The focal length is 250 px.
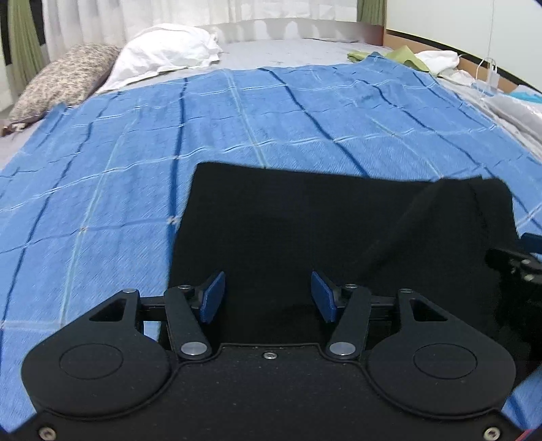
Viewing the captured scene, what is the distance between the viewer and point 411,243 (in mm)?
164

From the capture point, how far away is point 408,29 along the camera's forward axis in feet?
3.060

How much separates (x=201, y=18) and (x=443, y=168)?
143.7 centimetres

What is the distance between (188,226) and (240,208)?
0.044 meters

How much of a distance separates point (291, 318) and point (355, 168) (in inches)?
7.64

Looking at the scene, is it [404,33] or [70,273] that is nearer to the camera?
[70,273]

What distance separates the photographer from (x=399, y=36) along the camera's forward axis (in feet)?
3.371

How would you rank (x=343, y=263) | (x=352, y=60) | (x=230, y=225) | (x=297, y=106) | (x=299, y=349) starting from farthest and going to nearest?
(x=352, y=60)
(x=297, y=106)
(x=230, y=225)
(x=343, y=263)
(x=299, y=349)

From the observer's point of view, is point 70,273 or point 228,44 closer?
point 70,273

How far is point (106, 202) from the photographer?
24.3cm

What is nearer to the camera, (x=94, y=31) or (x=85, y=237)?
(x=85, y=237)

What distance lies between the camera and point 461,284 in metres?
0.148

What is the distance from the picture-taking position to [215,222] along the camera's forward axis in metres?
0.194

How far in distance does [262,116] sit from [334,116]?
0.114 metres

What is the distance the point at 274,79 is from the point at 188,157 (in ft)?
0.980

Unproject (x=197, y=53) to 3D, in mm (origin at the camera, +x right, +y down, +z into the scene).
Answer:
(-274, -594, 778)

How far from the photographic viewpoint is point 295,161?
27.9 centimetres

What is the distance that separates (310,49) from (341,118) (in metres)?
0.846

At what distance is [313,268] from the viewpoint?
6.31 inches

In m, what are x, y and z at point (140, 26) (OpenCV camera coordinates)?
(-0.736, -1.057, 0.992)

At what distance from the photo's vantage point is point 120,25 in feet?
3.099

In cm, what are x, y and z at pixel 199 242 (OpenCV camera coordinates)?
(-5.3, 2.1, 18.1)

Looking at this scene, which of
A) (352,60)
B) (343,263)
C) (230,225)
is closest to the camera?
(343,263)
